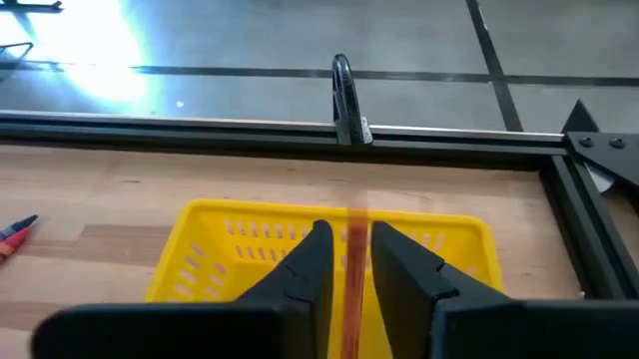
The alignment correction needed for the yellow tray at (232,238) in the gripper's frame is 0.064 meters to the left and 0.041 meters down.
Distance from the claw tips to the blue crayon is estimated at 0.251 meters.
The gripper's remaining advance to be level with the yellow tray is 0.065 meters.
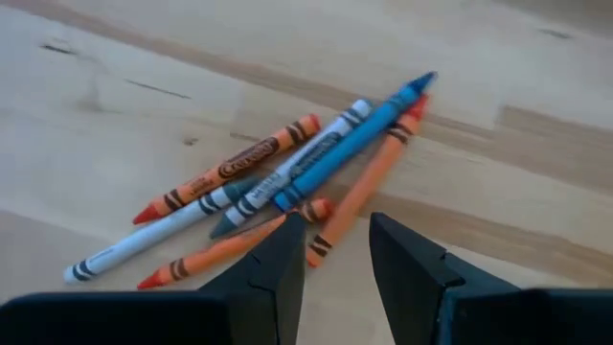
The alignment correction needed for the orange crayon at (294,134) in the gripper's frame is 0.019 meters to the left and 0.023 meters up.
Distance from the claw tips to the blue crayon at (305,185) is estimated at 0.032 meters.
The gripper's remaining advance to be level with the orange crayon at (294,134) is 0.039 meters.
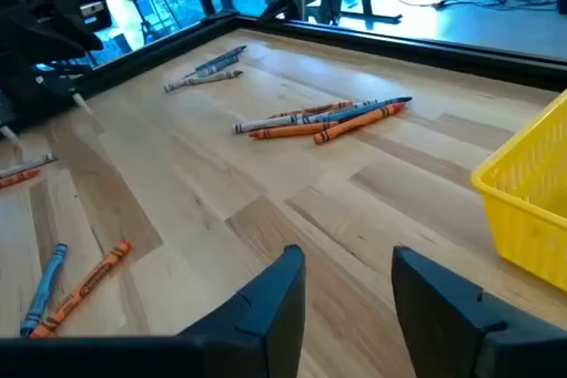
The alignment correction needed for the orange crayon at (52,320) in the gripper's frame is 0.190 meters to the left and 0.104 meters down.
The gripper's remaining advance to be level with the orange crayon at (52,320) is 0.098 meters.
